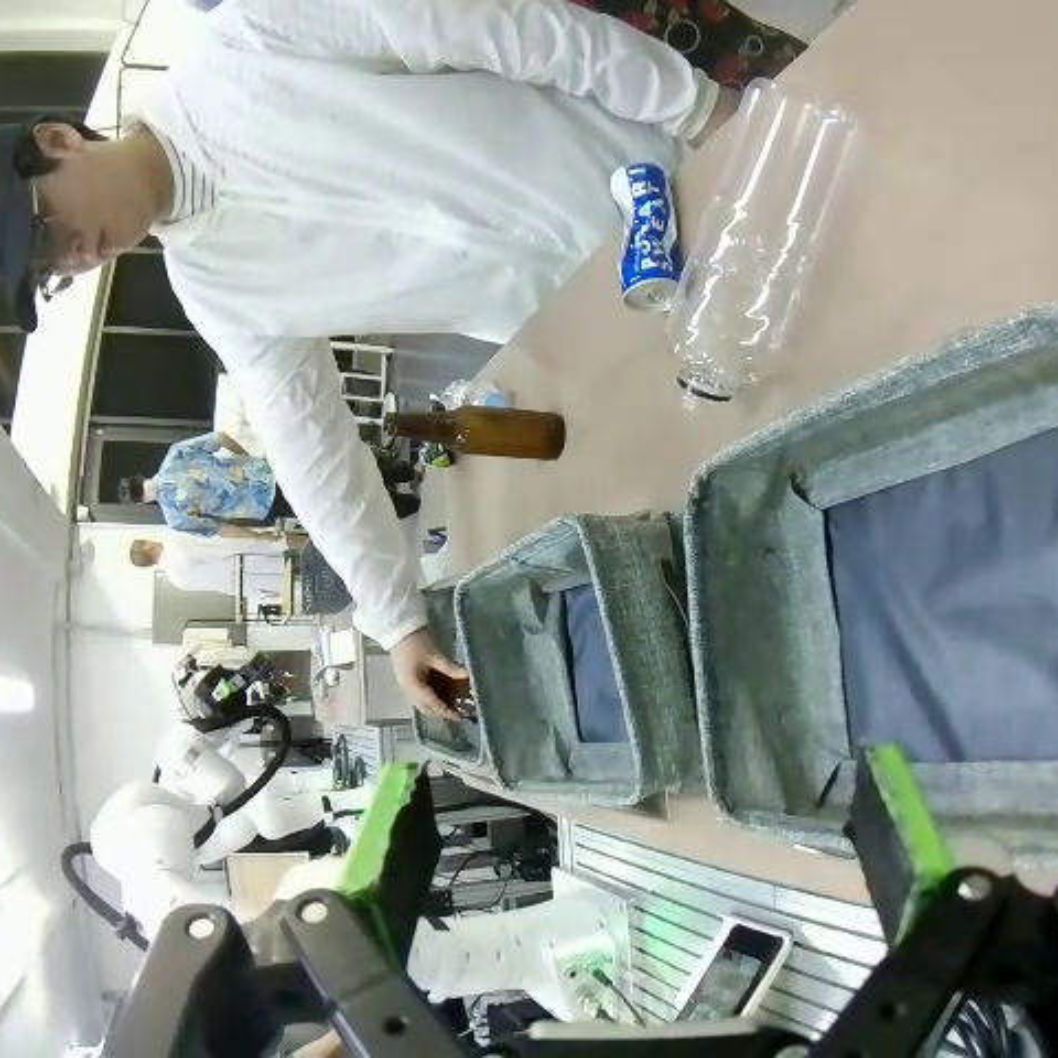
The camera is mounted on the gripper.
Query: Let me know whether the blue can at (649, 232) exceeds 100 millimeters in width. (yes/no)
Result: No.
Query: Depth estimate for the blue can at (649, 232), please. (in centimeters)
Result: 63.5
